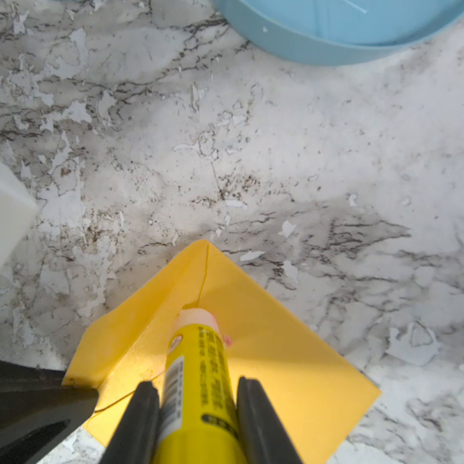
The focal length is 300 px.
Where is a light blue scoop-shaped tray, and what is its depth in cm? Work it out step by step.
Location: (338, 13)
Opposite edges: (224, 16), (461, 16)
Apparent size = 461 − 224 = 237 px
Real size ≈ 10.9 cm
Depth = focal length × real size / apparent size = 300 × 10.9 / 237 = 13.8 cm
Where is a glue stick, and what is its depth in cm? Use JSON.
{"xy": [199, 372], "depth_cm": 8.2}
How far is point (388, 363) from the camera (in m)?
0.148
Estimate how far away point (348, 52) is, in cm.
13.2
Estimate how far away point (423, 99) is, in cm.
14.8
